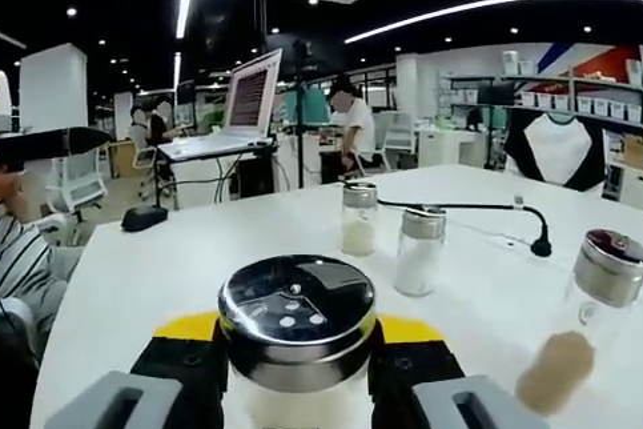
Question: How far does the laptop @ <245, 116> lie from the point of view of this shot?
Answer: approx. 788 mm

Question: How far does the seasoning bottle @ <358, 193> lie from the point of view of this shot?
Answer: approx. 334 mm

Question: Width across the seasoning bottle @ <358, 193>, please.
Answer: approx. 44 mm

